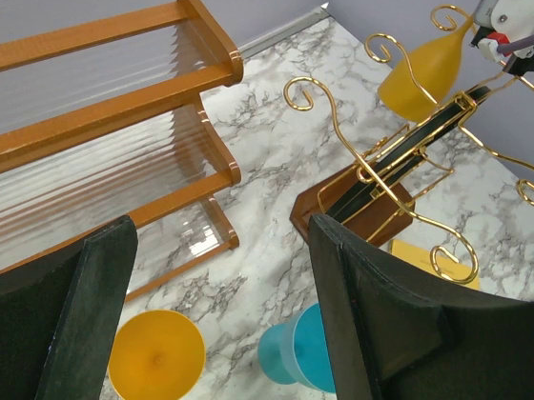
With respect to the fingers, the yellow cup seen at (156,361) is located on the left.
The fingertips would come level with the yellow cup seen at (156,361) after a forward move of 0.9 inches.
